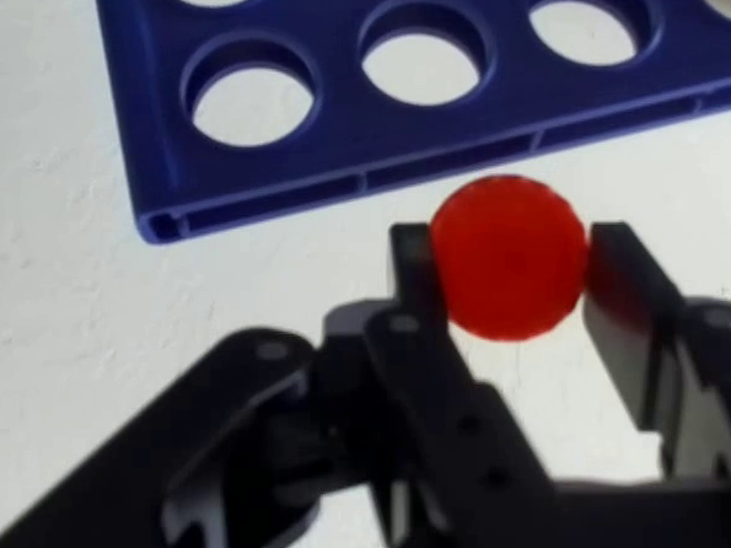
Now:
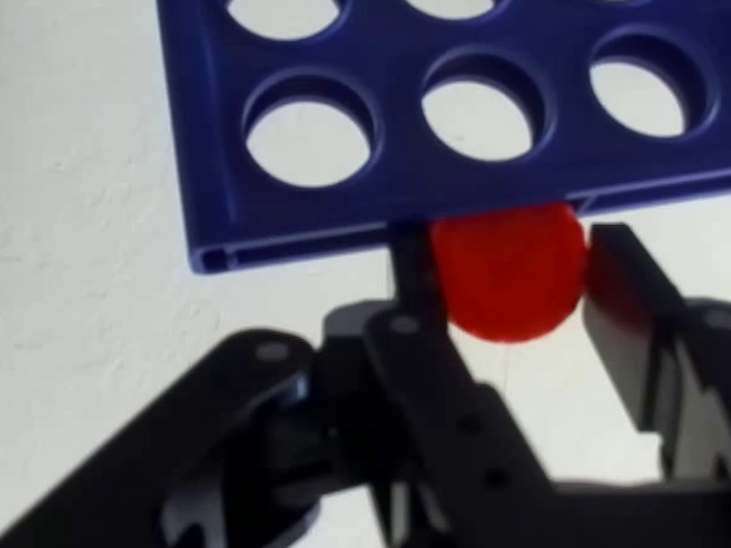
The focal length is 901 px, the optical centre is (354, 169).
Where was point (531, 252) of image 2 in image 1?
moved
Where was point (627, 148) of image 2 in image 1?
[569, 79]
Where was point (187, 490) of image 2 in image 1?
on the gripper
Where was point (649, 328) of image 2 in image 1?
on the gripper
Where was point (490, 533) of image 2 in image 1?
on the gripper
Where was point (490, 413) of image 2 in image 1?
on the gripper
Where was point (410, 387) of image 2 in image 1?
on the gripper
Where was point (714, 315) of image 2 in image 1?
on the gripper
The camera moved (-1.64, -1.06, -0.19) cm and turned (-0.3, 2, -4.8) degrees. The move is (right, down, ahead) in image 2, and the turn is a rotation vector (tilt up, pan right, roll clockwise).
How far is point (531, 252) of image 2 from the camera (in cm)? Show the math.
In image 1: it moved, so can't triangulate
Estimated depth ≈ 16.3 cm
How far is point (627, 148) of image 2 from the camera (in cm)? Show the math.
In image 1: (569, 79)
Lens distortion: small
Corrected for the turn = (569, 79) rotated by (0.3, -2, 4.8) degrees = (543, 92)
Shift in x = 543 − 627 = -84 px
Pixels from centre = 543 − 354 = 189 px
Depth = (focal length × move right − pixels from centre × move ahead) ÷ shift = (901 × (-1.64) − 189 × (-0.19)) ÷ (-84) = (-1477.64 − (-35.91)) ÷ (-84) = -1441.73 ÷ (-84) = 17.2 cm
